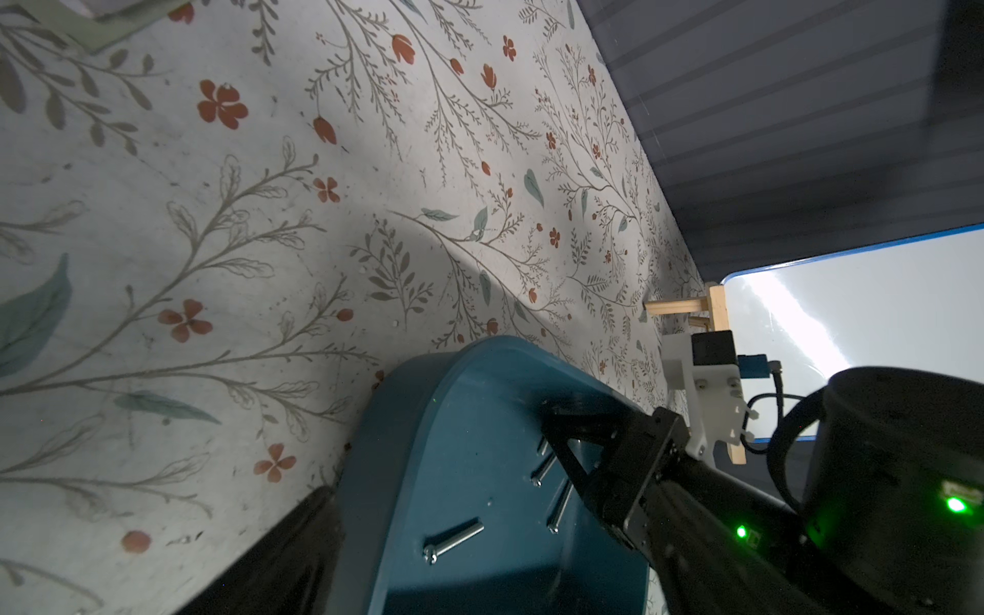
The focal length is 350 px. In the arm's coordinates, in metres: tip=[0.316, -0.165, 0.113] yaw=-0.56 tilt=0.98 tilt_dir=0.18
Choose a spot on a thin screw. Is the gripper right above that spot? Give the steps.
Thin screw: at (432, 549)
Where the gripper would land: (348, 447)
Gap right in the picture ≈ 0.052 m
Gap up in the picture ≈ -0.060 m
Picture right, in the arm's axes = (cos(yaw), sin(yaw)) = (cos(-0.56), sin(-0.56)) = (0.847, -0.531)
Picture up, in the arm's axes = (-sin(yaw), cos(yaw)) = (0.531, 0.847)
Move = gap right × picture right + gap up × picture up = 0.052 × (0.847, -0.531) + (-0.060) × (0.531, 0.847) = (0.012, -0.078) m
New position = tip + move = (0.316, -0.165) + (0.012, -0.078) = (0.328, -0.243) m
Distance to move = √(0.012² + (-0.078)²) = 0.079 m
Lined up (within 0.02 m)? 0.079 ≥ 0.02, so no
